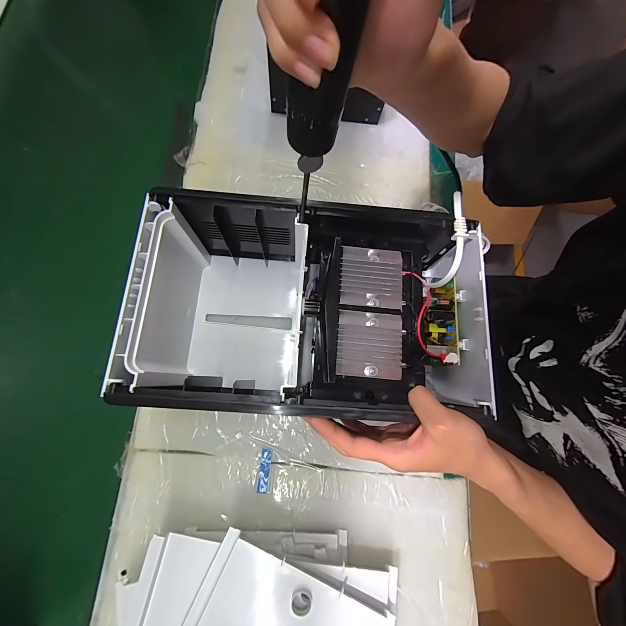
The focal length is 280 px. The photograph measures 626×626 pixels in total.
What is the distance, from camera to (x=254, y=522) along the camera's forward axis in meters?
0.34

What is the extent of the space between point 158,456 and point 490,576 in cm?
125.6

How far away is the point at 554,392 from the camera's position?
0.929 ft

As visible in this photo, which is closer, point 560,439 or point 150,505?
point 560,439

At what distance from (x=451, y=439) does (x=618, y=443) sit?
5.27 inches

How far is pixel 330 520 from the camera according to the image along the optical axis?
0.34m

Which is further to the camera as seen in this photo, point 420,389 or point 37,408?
point 37,408

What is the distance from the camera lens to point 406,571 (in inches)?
13.33

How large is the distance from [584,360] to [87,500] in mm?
633

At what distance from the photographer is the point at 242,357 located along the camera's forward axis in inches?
16.00

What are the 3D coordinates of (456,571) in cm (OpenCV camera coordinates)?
(17.1, 30.8, 33.8)

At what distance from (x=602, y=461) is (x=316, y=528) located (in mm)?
291

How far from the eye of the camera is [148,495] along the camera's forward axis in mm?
338

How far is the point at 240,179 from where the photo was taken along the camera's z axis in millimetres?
449

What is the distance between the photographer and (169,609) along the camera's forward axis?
0.30 m

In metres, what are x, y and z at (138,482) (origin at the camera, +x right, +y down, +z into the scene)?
(-0.210, 0.203, 0.340)

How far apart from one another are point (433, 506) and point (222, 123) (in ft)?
2.06

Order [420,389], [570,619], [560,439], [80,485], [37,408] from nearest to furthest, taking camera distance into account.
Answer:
[420,389] < [560,439] < [80,485] < [37,408] < [570,619]

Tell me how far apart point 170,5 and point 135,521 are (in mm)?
985

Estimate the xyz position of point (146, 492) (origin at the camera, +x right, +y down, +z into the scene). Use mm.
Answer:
(-199, 214, 338)

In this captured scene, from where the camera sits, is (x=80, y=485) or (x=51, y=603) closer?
(x=51, y=603)

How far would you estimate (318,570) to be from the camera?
0.29m

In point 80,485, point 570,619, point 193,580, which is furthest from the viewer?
point 570,619
